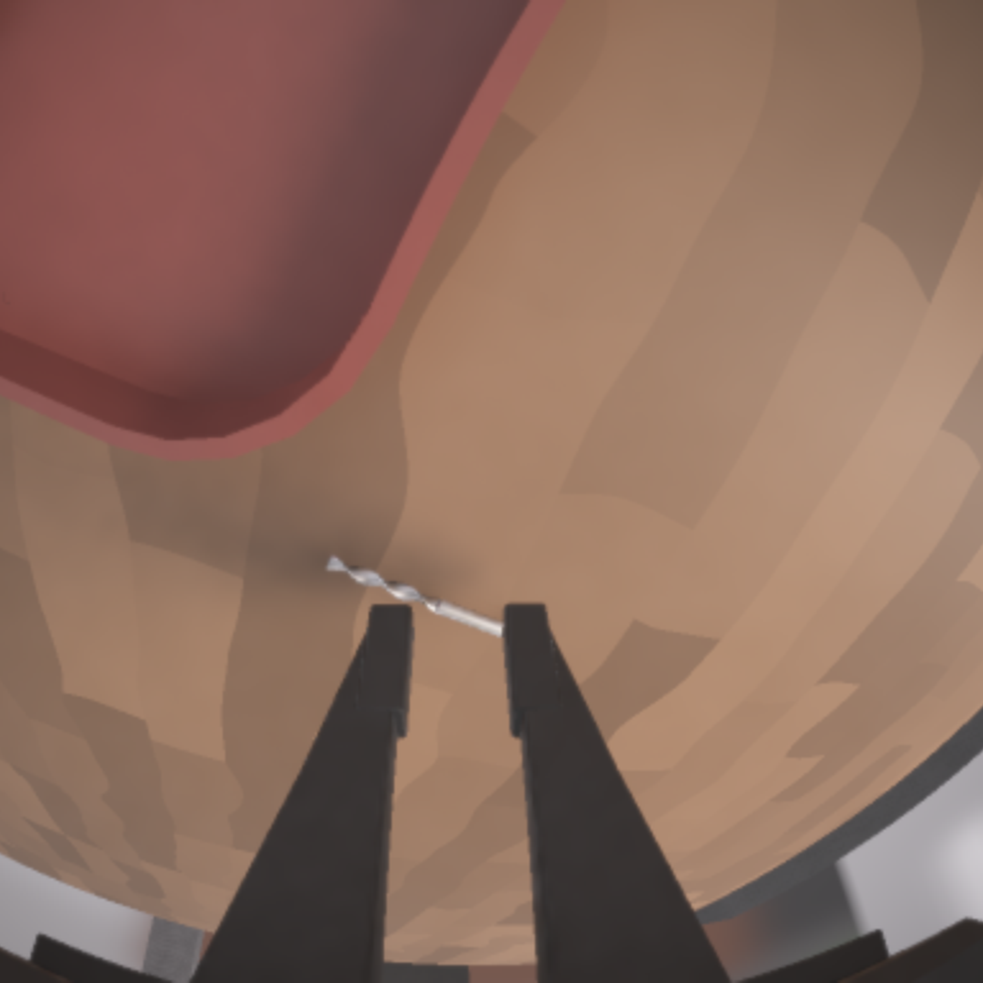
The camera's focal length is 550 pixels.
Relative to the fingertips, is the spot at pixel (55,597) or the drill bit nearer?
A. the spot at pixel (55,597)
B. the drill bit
B. the drill bit
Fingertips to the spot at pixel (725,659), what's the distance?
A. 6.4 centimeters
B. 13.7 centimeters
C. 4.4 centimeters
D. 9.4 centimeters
D. 9.4 centimeters
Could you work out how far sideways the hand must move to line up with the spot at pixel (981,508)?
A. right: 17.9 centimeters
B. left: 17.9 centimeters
A. right: 17.9 centimeters
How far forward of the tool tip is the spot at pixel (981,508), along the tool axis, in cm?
1.5 centimeters.
